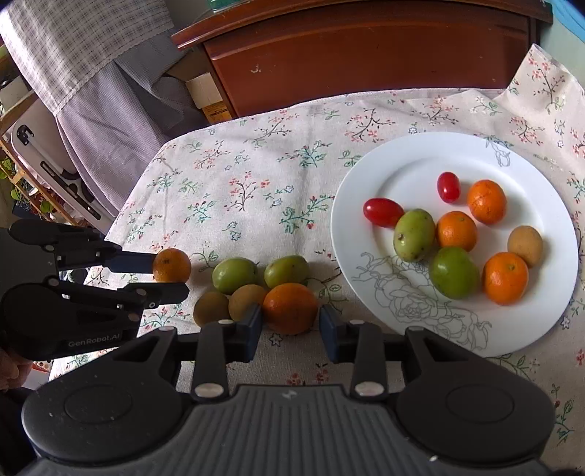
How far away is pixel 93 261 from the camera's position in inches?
6.87

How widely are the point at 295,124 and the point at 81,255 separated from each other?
0.886ft

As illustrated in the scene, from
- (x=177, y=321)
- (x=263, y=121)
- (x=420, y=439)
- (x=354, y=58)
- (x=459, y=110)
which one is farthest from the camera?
(x=263, y=121)

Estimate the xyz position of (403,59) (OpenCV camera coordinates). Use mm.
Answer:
(138, -225, 252)

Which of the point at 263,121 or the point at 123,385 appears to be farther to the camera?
the point at 263,121

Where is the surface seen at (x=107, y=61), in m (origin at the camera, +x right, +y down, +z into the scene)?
(-0.363, -0.369, 0.358)

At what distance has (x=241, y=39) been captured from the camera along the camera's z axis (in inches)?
10.66

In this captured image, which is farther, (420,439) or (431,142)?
(431,142)

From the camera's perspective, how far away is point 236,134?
34.5cm

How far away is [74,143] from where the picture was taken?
46.3 cm

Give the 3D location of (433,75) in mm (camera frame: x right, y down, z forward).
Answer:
(180, -213, 255)

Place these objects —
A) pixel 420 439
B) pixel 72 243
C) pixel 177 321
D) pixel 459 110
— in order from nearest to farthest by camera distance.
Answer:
pixel 420 439 < pixel 72 243 < pixel 177 321 < pixel 459 110

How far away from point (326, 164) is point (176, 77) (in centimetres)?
44.5

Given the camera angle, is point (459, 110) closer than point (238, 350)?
No

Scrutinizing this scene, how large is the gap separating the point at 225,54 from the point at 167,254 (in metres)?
0.279

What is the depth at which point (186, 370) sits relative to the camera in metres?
0.175

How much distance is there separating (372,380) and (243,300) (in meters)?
0.124

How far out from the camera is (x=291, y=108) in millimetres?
339

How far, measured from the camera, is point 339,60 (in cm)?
27.6

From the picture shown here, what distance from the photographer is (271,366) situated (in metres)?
0.162

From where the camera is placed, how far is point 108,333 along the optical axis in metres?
0.118

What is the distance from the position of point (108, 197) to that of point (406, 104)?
2.174ft

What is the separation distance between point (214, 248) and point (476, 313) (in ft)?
0.698
